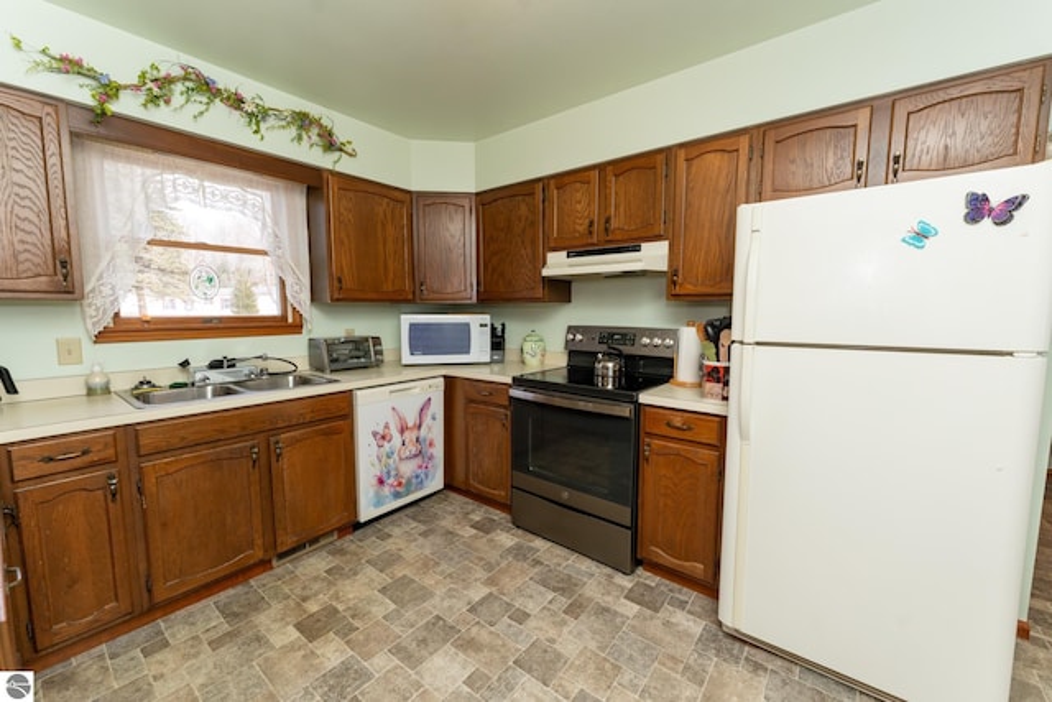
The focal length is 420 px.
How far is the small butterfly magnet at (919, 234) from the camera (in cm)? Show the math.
Opposite edges: (930, 222), (907, 245)
Physical size ≈ 9.4 cm
Apparent size = sqrt((930 - 907)^2 + (245 - 222)^2) = 33 px
Distance from the camera = focal length * physical size / apparent size = 420 * 9.4 / 33 = 119.6 cm
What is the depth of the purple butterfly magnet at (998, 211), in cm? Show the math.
Opposite edges: (964, 197), (1028, 200)
Physical size ≈ 17.2 cm
Apparent size = sqrt((1028 - 964)^2 + (200 - 197)^2) = 64 px
Distance from the camera = focal length * physical size / apparent size = 420 * 17.2 / 64 = 112.9 cm
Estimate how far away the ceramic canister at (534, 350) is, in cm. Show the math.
Opposite edges: (532, 329), (532, 367)
Physical size ≈ 25.9 cm
Apparent size = 367 - 329 = 38 px
Distance from the camera = focal length * physical size / apparent size = 420 * 25.9 / 38 = 286.3 cm
